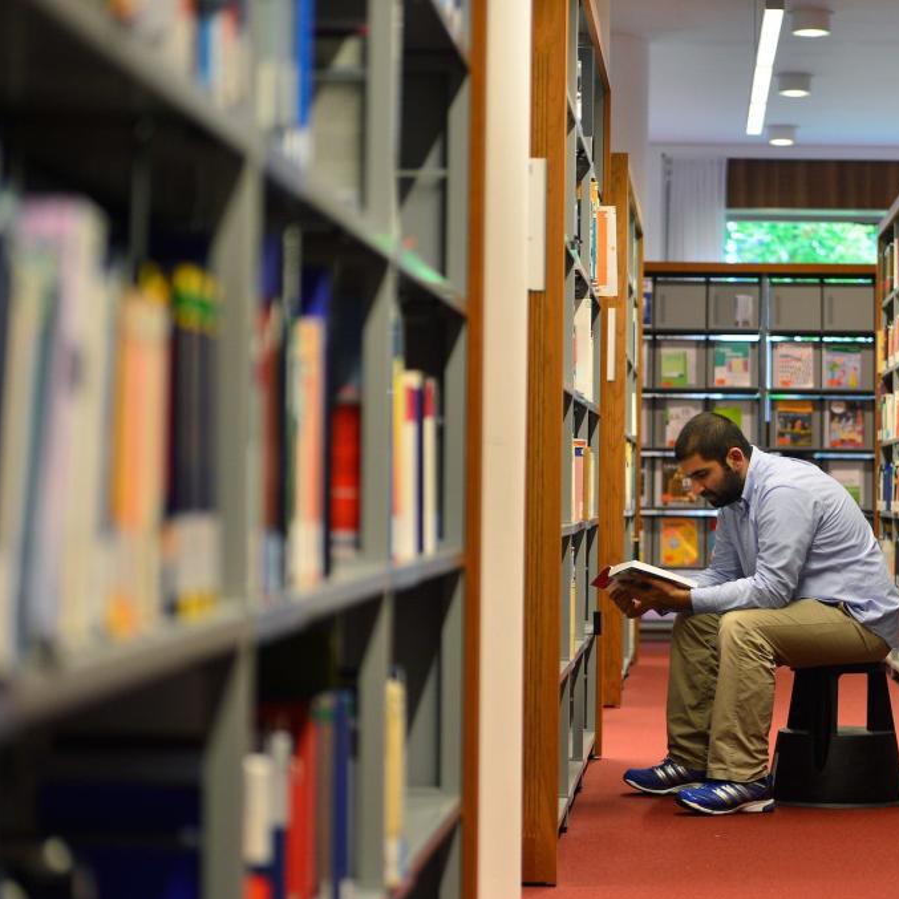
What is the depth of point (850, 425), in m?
9.914
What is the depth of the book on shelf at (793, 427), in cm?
987.5
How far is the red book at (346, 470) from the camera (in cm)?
168.9
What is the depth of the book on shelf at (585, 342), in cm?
459.8
